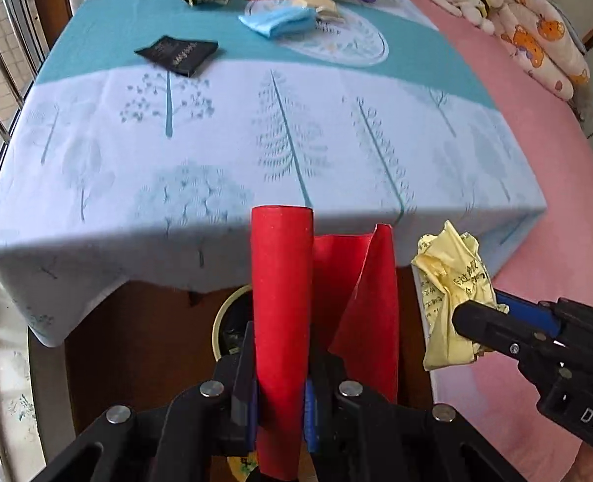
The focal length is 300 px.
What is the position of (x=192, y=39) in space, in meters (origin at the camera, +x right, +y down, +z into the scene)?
(-0.110, -0.227, 0.270)

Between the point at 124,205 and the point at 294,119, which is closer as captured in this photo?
the point at 124,205

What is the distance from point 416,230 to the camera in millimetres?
283

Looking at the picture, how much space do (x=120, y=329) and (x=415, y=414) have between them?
33.94 inches

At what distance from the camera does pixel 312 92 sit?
0.276 metres

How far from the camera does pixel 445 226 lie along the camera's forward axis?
5.84 inches

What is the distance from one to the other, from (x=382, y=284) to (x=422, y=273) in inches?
1.30

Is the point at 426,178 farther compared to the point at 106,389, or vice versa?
the point at 106,389

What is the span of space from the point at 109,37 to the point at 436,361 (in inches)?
17.33

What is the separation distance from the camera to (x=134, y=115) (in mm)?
217

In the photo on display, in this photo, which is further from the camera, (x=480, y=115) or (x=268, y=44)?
(x=480, y=115)

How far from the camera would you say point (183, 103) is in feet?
0.766

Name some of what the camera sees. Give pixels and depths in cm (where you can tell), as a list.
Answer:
- pink bed [571,157]
- black packet [177,53]: 24.8 cm
- folded red paper [283,315]: 8.4 cm
- beige carton [317,4]: 31.8 cm
- table [226,142]: 22.8 cm
- blue face mask [278,21]: 28.0 cm

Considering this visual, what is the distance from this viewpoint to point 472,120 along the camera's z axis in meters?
0.349

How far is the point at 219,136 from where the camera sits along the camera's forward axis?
229 millimetres

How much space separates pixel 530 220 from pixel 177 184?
47.3cm

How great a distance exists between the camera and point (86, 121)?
0.669 feet

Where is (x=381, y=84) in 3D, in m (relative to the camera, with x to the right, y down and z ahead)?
(0.102, -0.184, 0.314)
